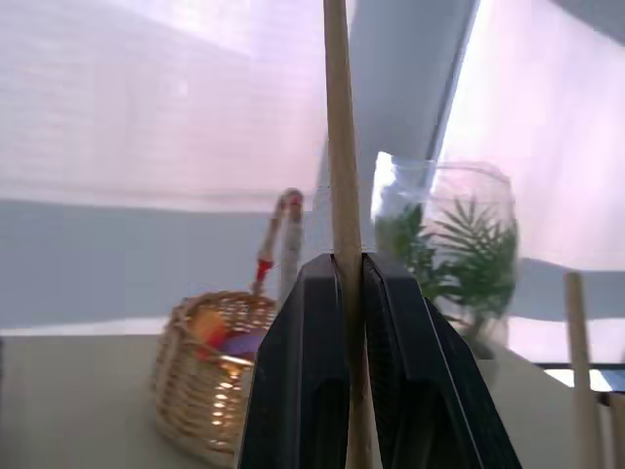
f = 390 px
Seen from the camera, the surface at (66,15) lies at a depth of 566 mm.
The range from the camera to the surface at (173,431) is 362 mm.
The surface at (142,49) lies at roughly 623 mm from the camera.
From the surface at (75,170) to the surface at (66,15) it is 231 mm.
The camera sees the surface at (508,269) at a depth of 520 mm.
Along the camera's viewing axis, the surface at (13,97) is 559 mm out.
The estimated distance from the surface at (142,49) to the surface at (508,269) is 658 mm.
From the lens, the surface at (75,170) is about 617 mm away.
